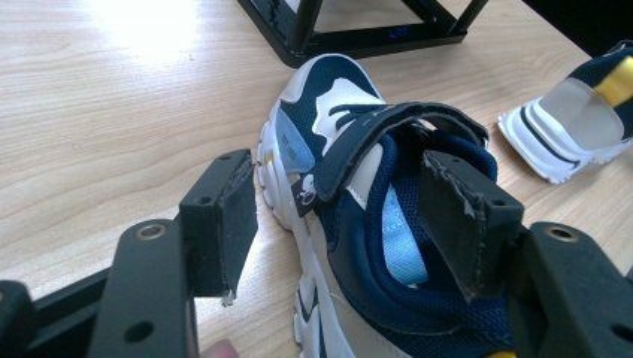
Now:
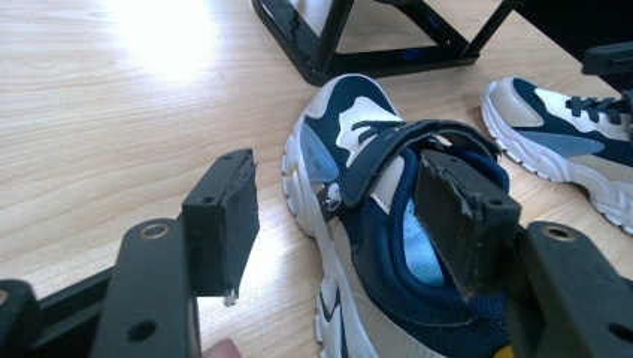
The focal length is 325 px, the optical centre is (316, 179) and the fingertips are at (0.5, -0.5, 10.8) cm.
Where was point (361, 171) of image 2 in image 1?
[336, 161]
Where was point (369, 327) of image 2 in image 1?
[348, 331]
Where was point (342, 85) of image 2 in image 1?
[320, 66]
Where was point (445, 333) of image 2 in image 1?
[427, 342]
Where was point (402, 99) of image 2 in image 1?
[386, 80]
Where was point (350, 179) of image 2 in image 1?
[325, 170]
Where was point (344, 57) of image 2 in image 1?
[324, 36]
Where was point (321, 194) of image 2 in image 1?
[296, 186]
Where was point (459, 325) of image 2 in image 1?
[441, 335]
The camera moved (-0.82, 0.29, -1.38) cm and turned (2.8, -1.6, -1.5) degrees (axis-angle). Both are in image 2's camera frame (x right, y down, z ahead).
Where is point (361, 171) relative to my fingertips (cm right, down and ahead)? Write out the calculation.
In image 1: (336, 161)
Lens distortion: small
Corrected for the turn = (336, 161) rotated by (-2.8, 1.6, 1.5) degrees = (345, 178)
Parallax in x = 345 - 361 = -16 px
Pixels from centre = 345 - 316 = 29 px
Depth = (focal length * move right - pixels from centre * move ahead) / parallax = (325 * (-0.82) - 29 * (-1.38)) / (-16) = (-266.5 - (-40.02)) / (-16) = -226.48 / (-16) = 14.2 cm
Right of the camera = (x - centre x) * depth / focal length = (361 - 316) * 14.2 / 325 = 2.0 cm
Down from the camera = (y - centre y) * depth / focal length = (171 - 179) * 14.2 / 325 = -0.3 cm
Offset = (right, down, depth) - fingertips = (2.0, -0.3, 14.2) - (0.5, -0.5, 10.8) = (1.5, 0.2, 3.4) cm
Is that point where the fingertips would close? no
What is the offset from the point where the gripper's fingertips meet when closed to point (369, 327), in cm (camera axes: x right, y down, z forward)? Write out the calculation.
In image 1: (348, 331)
Lens distortion: small
Corrected for the turn = (348, 331) rotated by (-2.8, 1.6, 1.5) degrees = (354, 352)
Parallax in y = 352 - 327 = 25 px
Pixels from centre = 352 - 179 = 173 px
Depth = (focal length * move down - pixels from centre * move ahead) / parallax = (325 * 0.29 - 173 * (-1.38)) / 25 = (94.25 - (-238.74)) / 25 = 332.99 / 25 = 13.3 cm
Right of the camera = (x - centre x) * depth / focal length = (369 - 316) * 13.3 / 325 = 2.2 cm
Down from the camera = (y - centre y) * depth / focal length = (327 - 179) * 13.3 / 325 = 6.1 cm
Offset = (right, down, depth) - fingertips = (2.2, 6.1, 13.3) - (0.5, -0.5, 10.8) = (1.7, 6.6, 2.5) cm
Is that point where the fingertips would close? no
